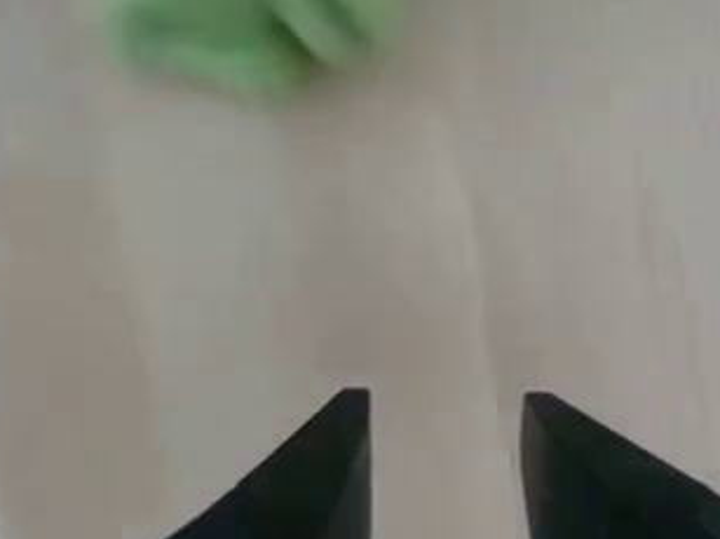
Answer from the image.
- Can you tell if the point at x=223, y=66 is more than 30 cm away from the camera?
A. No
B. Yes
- A.
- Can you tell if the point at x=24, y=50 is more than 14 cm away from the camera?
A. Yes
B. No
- A.
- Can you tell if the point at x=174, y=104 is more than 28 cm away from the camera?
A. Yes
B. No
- B.
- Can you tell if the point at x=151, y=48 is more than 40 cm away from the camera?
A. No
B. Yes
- A.
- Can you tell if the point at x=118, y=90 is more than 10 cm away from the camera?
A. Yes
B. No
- A.
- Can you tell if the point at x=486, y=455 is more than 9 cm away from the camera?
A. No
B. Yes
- B.
